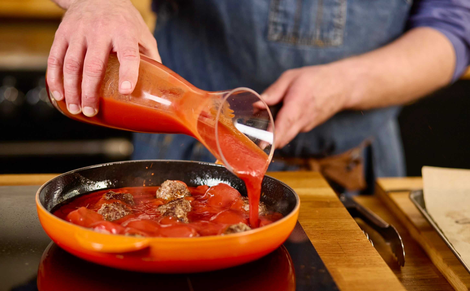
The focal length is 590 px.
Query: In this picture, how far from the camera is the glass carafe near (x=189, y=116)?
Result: 24.1 in
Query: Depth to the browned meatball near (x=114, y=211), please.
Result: 23.1 in
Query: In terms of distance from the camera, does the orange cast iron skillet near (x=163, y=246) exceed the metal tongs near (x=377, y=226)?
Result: No
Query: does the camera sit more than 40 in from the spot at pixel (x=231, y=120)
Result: No
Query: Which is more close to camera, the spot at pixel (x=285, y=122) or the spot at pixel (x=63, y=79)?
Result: The spot at pixel (x=63, y=79)
